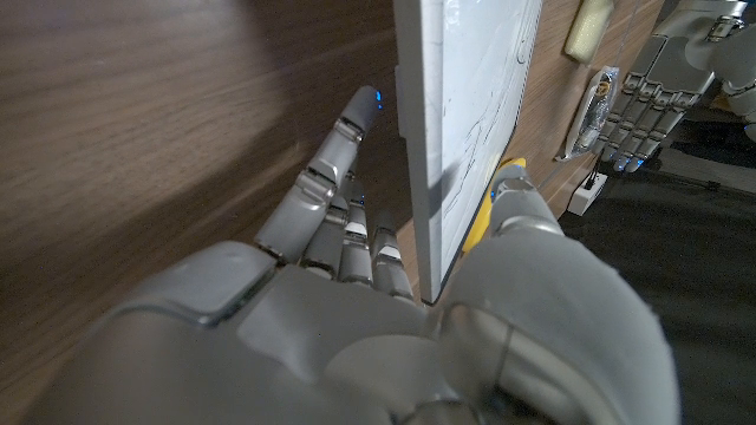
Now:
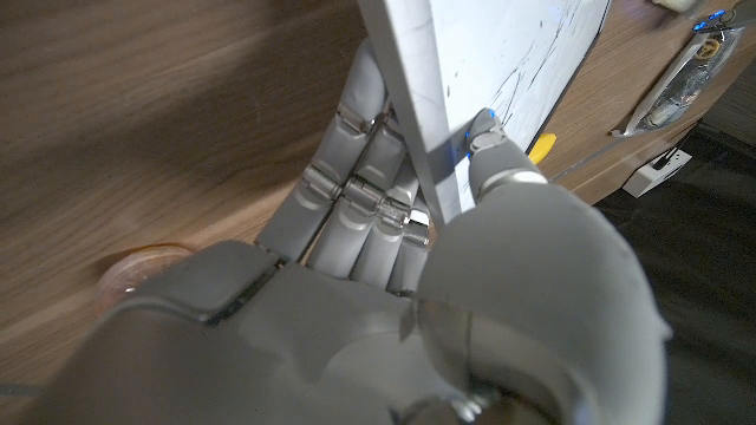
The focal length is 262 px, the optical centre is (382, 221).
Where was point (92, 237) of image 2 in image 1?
[87, 312]
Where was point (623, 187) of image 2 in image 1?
[567, 209]
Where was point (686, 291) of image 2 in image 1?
[653, 283]
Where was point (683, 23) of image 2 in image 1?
[583, 71]
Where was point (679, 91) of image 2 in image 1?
[594, 119]
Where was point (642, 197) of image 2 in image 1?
[584, 214]
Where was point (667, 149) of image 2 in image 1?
[589, 173]
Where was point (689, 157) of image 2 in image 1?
[605, 177]
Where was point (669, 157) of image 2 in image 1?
[593, 178]
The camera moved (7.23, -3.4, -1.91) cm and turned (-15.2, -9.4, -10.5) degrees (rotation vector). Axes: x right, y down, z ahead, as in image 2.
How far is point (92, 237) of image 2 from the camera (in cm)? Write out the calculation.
Match in image 1: (87, 312)
Lens distortion: small
Corrected for the turn = (87, 312) rotated by (15.2, 9.4, 10.5) degrees = (172, 190)
Disparity in x = 172 - 92 = 80 px
Pixels from centre = 172 - 382 = -210 px
Depth = (focal length * move right - pixels from centre * move ahead) / disparity = (262 * 7.23 - (-210) * (-1.91)) / 80 = (1894.26 - 401.1) / 80 = 1493.16 / 80 = 18.7 cm
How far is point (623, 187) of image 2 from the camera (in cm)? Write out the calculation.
Match in image 1: (567, 209)
Lens distortion: small
Corrected for the turn = (567, 209) rotated by (15.2, 9.4, 10.5) degrees = (655, 176)
Disparity in x = 655 - 623 = 32 px
Pixels from centre = 655 - 382 = 273 px
Depth = (focal length * move right - pixels from centre * move ahead) / disparity = (262 * 7.23 - 273 * (-1.91)) / 32 = (1894.26 - (-521.43)) / 32 = 2415.69 / 32 = 75.5 cm
